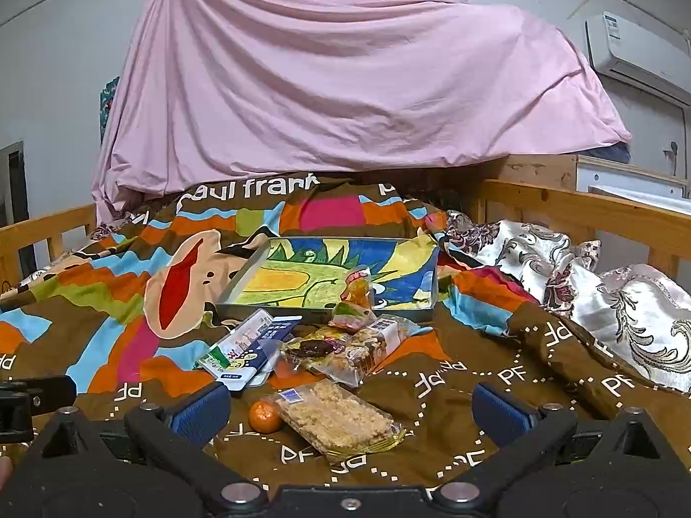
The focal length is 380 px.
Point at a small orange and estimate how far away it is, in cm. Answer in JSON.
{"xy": [265, 413], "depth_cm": 33.2}
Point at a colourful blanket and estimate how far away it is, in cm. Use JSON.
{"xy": [123, 316], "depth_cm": 51.6}
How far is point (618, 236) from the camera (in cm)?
44.4
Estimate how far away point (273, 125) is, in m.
0.94
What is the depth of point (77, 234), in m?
0.84
